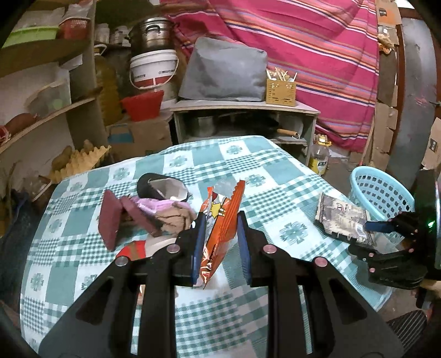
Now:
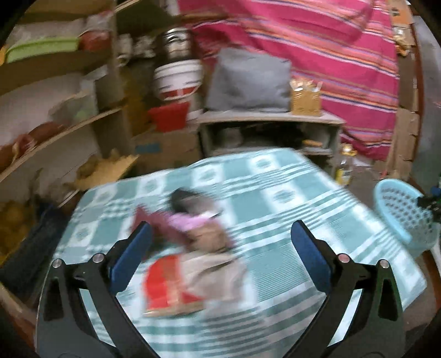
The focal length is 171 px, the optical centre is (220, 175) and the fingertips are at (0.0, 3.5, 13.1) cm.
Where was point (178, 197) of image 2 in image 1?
[146, 180]
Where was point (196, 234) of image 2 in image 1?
[161, 217]
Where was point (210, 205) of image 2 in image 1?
[179, 189]
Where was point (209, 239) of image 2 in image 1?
[173, 223]
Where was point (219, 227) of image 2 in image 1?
[185, 211]
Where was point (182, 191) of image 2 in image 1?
[150, 175]
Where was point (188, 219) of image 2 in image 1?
[155, 203]
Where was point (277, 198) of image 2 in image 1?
[248, 182]
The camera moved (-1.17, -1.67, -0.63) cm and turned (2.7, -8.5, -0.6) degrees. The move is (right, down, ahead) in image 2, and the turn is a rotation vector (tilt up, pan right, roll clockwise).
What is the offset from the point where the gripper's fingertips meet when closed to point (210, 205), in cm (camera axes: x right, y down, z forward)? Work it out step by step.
Same point in image 1: (179, 189)
Lens distortion: too large to triangulate
Depth ≈ 30.6 cm
Right of the camera = (x − centre x) × depth / focal length = (210 − 220) × 30.6 / 171 = -1.8 cm
Down from the camera = (y − centre y) × depth / focal length = (205 − 175) × 30.6 / 171 = 5.4 cm
From the fingertips = (right, down, depth) − fingertips = (-1.8, 5.4, 30.6) − (0.0, 3.5, 13.1) = (-1.8, 1.9, 17.5) cm
Between the fingers? no
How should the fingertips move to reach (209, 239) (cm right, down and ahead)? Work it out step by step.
Same point in image 1: (173, 223)
Lens distortion: too large to triangulate
Depth ≈ 20.9 cm
Right of the camera ≈ -1.5 cm
Down from the camera ≈ 8.3 cm
From the fingertips = (right, down, depth) − fingertips = (-1.5, 8.3, 20.9) − (0.0, 3.5, 13.1) = (-1.5, 4.8, 7.8) cm
Between the fingers? no
